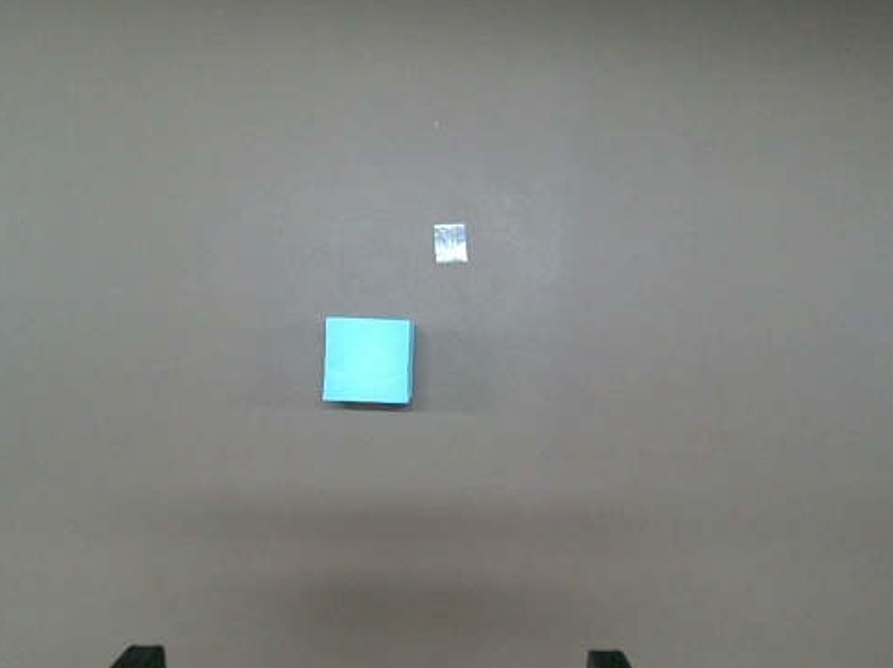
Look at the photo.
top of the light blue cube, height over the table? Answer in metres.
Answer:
0.057 m
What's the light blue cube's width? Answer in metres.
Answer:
0.063 m
